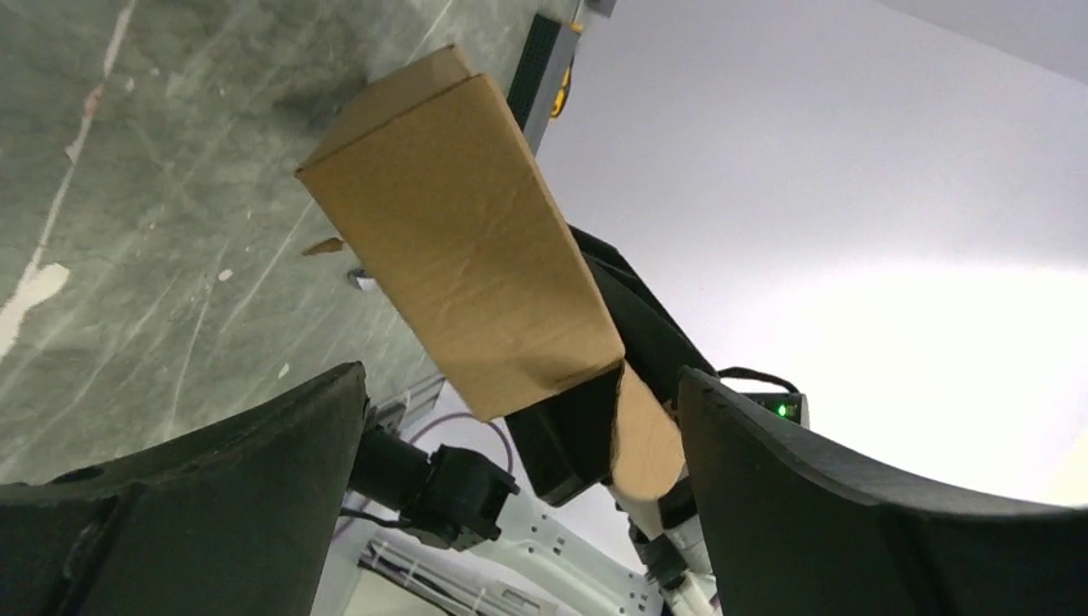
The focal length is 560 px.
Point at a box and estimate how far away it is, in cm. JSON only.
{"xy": [421, 179], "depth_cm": 13.5}
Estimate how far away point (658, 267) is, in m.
0.789
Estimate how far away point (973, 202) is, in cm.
74.8
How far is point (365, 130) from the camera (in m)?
0.133
